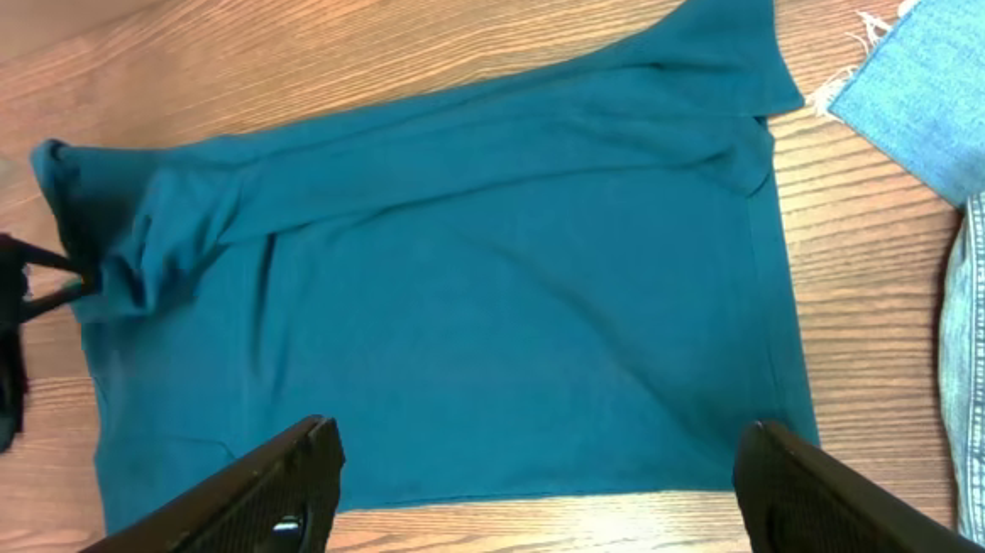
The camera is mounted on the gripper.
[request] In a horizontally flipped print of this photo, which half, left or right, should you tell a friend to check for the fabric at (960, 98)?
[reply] Left.
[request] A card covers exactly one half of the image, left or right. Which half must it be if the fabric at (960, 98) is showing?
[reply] Left.
